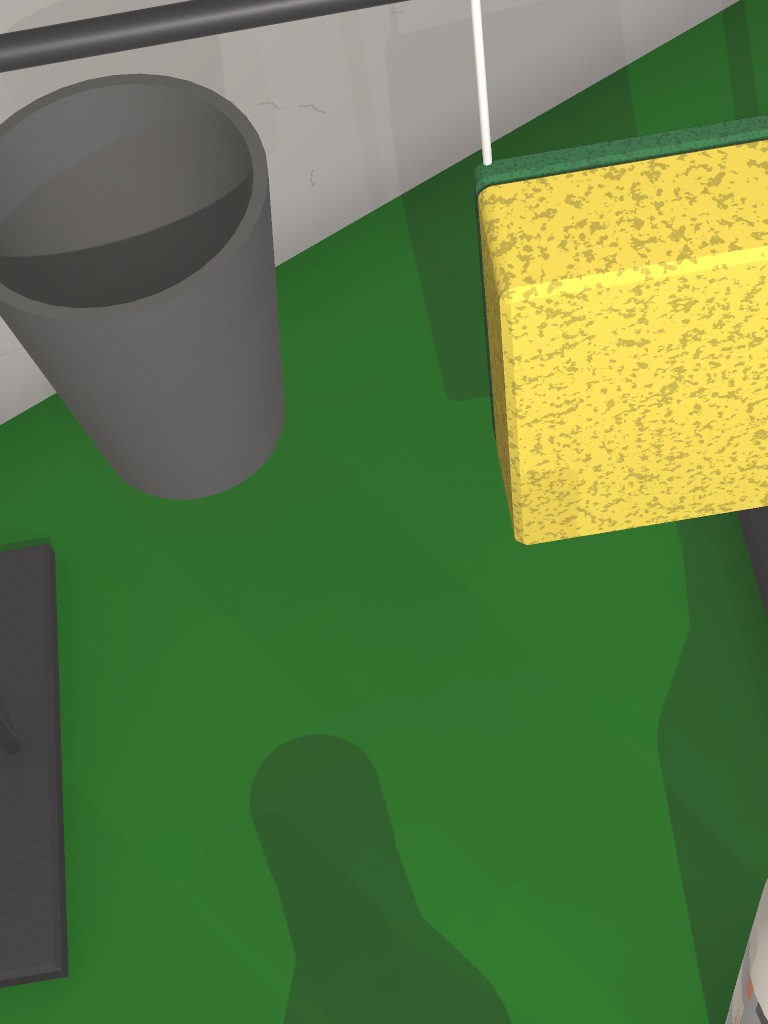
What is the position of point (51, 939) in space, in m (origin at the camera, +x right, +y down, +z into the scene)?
(-0.107, 0.138, 0.535)

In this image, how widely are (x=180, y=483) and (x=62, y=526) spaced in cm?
25.3

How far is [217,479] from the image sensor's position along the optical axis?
390mm

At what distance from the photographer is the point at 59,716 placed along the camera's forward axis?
1.921 feet

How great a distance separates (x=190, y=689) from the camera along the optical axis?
58.9cm

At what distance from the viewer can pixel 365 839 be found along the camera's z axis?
0.554 metres

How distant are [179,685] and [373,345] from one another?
160 mm

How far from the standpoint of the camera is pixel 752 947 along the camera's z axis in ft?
1.308

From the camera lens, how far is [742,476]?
409 mm

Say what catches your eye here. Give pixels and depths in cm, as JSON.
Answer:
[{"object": "sponge", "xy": [628, 328], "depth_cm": 35.1}]

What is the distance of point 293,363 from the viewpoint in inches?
25.88

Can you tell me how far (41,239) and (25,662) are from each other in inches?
9.94

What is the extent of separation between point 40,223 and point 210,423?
0.058m

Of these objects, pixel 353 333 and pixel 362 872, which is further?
pixel 353 333

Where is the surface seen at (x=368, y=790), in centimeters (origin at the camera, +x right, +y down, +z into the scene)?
(-0.5, 9.5, 56.2)

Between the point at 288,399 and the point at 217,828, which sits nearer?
the point at 217,828

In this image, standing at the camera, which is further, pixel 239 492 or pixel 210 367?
pixel 239 492

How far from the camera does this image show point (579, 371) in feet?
1.188
